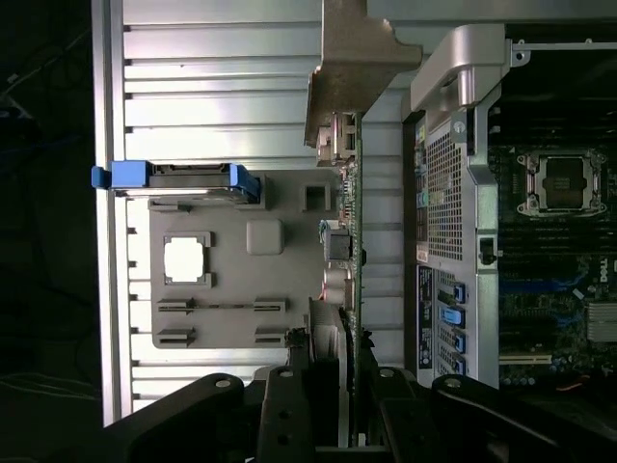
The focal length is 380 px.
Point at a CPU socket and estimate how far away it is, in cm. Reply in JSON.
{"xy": [562, 177], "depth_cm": 42.4}
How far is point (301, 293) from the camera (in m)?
0.445
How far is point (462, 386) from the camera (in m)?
0.102
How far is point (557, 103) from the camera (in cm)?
42.3
